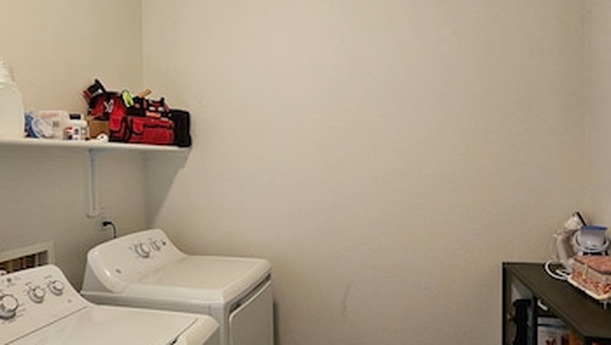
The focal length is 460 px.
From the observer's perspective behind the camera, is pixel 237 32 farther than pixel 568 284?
Yes

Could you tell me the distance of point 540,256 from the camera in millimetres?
2292

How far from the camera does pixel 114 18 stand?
2.34m

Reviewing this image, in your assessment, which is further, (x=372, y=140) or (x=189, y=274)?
(x=372, y=140)

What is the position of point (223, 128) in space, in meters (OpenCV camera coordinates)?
(-0.47, -0.24, 2.53)

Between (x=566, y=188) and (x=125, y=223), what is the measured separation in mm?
2206

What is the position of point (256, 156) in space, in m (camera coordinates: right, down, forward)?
(-0.28, -0.09, 2.49)

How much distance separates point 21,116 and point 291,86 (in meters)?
1.37

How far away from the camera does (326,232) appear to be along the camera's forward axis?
2.44 m

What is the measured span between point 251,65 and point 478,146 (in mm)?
1237

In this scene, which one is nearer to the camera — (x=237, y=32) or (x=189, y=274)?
(x=189, y=274)

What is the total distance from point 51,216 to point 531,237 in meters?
2.20

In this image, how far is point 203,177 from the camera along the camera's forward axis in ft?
8.39

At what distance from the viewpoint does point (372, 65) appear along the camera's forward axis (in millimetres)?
2378

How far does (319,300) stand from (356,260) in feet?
0.98

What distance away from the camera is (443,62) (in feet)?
7.64

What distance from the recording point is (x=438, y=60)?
2331mm

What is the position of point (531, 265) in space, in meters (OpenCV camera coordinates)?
(1.03, 0.43, 2.24)

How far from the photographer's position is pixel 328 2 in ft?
7.90

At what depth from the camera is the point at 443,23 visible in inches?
91.6

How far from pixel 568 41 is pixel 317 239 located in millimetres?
1505
